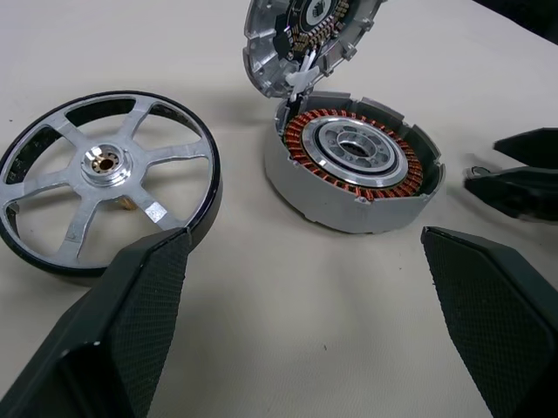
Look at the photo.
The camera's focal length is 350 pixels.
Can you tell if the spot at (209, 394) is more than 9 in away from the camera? Nope
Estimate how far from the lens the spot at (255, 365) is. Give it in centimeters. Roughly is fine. 12
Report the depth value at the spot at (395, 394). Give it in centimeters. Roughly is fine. 12
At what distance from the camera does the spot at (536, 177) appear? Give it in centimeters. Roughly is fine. 17
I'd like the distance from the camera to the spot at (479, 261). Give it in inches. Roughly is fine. 3
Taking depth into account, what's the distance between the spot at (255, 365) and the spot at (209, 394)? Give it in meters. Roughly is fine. 0.02
